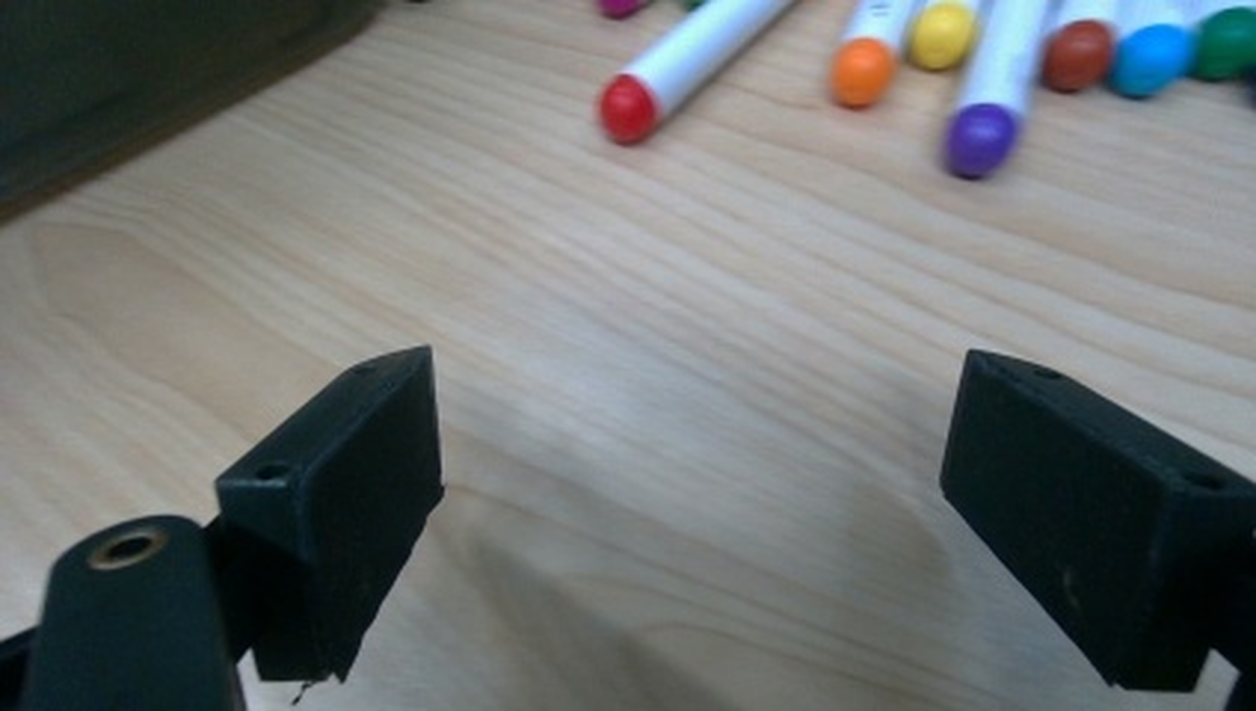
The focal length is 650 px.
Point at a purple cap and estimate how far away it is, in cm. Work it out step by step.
Location: (981, 131)
Edges: (981, 105), (981, 176)
Span in pixels = 176 - 105 = 71 px
True span ~ 1.5 cm
Distance from the camera = focal length * true span / span in pixels = 650 * 1.5 / 71 = 13.7 cm
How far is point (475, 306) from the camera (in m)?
0.137
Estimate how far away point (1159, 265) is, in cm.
13.1
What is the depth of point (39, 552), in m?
0.113
